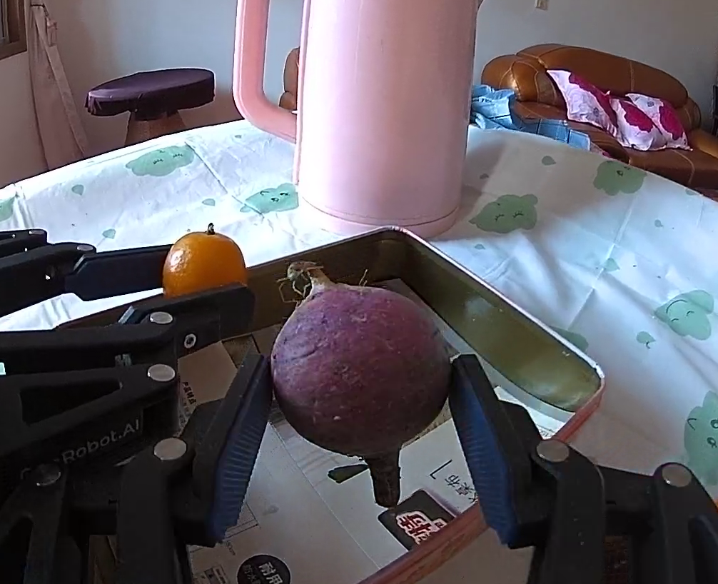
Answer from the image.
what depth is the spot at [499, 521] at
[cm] approx. 7.0 cm
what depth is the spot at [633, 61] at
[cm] approx. 234.1 cm
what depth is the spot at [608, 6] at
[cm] approx. 224.2 cm
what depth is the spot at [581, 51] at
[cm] approx. 223.3 cm
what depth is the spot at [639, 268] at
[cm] approx. 29.5 cm
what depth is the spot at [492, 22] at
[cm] approx. 220.8 cm
